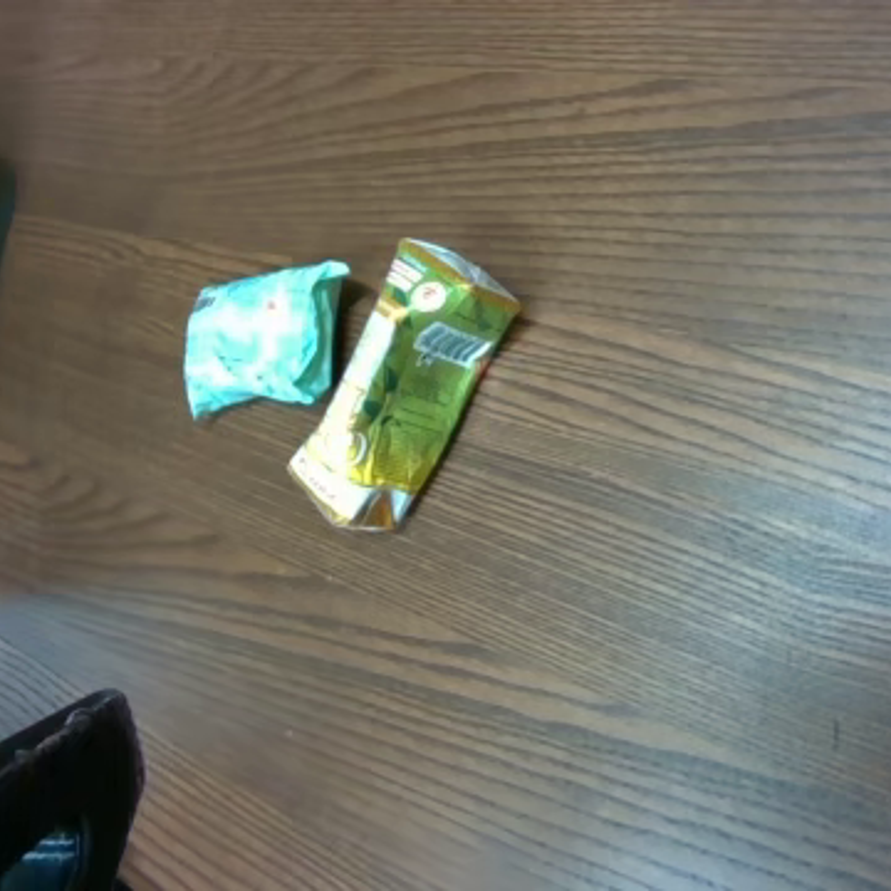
sideways offset of the yellow-green packet seen at (444, 313) from fingertips - left: 37 mm
